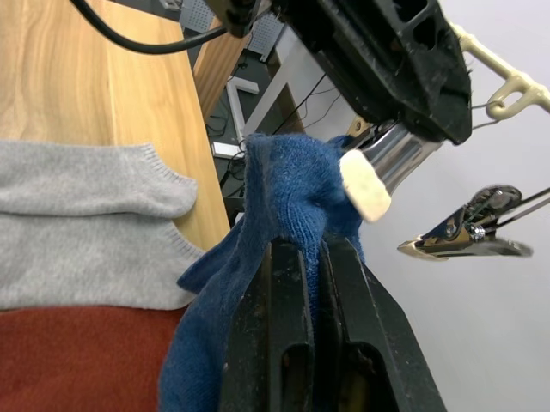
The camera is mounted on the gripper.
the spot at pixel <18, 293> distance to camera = 8.5 inches
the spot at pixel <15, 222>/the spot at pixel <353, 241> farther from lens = the spot at pixel <15, 222>
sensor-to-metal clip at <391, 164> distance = 4.1 inches
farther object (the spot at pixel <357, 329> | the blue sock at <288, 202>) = the blue sock at <288, 202>
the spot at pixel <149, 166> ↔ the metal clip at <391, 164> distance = 10.6 inches
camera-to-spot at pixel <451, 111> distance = 3.9 inches
